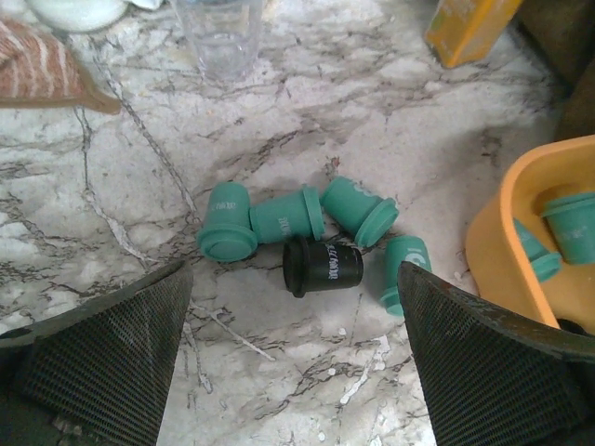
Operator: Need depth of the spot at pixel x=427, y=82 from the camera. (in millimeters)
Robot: Estimated at 298 mm.
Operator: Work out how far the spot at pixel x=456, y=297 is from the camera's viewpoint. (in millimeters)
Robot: 102 mm or so.
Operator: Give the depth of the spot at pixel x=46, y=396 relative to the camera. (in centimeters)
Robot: Close to 6.5 cm.
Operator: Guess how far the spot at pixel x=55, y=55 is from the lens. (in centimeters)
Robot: I'd say 26.1 cm.
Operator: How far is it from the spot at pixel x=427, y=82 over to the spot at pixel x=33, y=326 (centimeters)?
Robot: Around 30.7 cm, point to point.
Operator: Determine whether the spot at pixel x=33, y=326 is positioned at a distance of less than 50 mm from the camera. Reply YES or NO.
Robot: NO.
